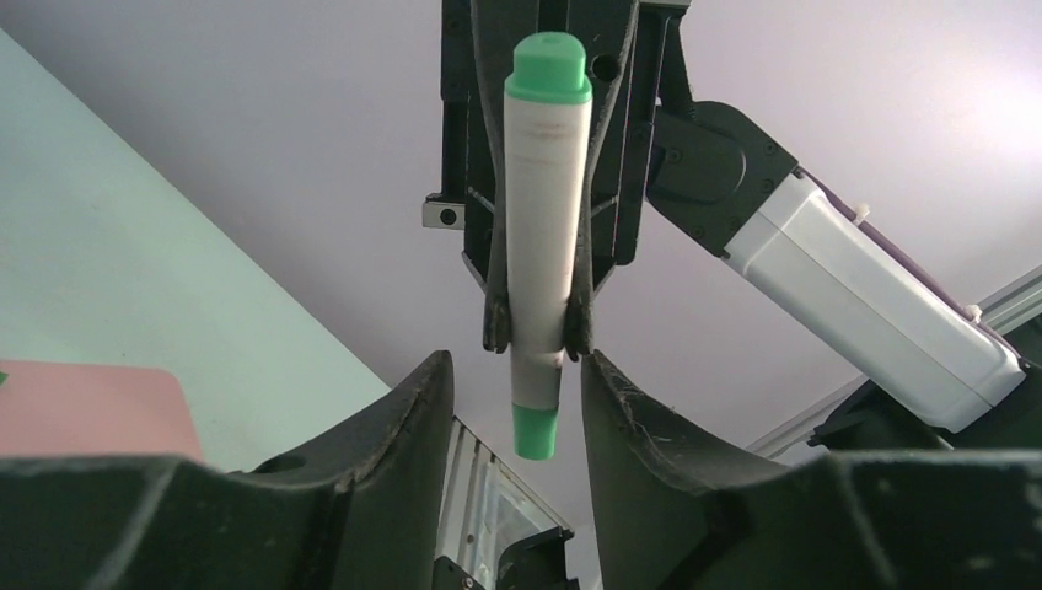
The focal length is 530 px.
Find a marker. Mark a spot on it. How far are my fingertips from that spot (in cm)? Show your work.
Where the fingertips would meet: pixel (518, 359), depth ≈ 14.9 cm
Marker: pixel (548, 95), depth ≈ 7.8 cm
Ahead = object depth - fingertip depth = 7.8 - 14.9 = -7.1 cm
Right of the fingertips ≈ 0.5 cm
Down from the fingertips ≈ -4.7 cm
Straight-line distance = √(ahead² + right² + down²) = √((-7.1)² + 0.5² + (-4.7)²) = 8.5 cm
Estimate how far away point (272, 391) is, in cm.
46.4
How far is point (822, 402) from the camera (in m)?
0.680
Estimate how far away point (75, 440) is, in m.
0.309
